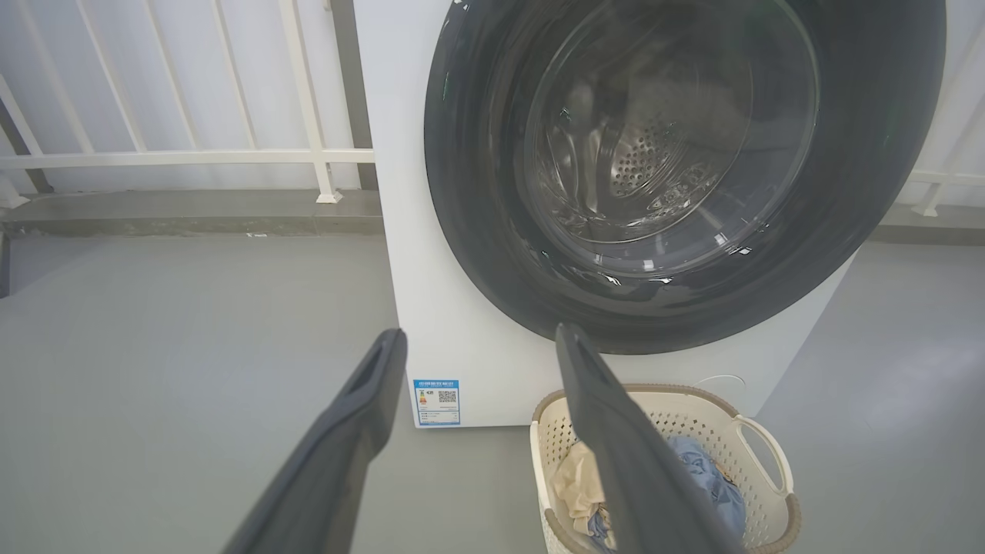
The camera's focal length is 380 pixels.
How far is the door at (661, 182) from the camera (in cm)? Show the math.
Physical span ≈ 47.1 cm
Opposite edges: (428, 182), (904, 182)
Span in pixels = 904 - 428 = 476 px
Depth = focal length · physical span / span in pixels = 380 · 47.1 / 476 = 37.6 cm
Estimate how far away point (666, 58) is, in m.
0.362
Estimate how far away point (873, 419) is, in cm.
63.2
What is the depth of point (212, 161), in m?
1.012
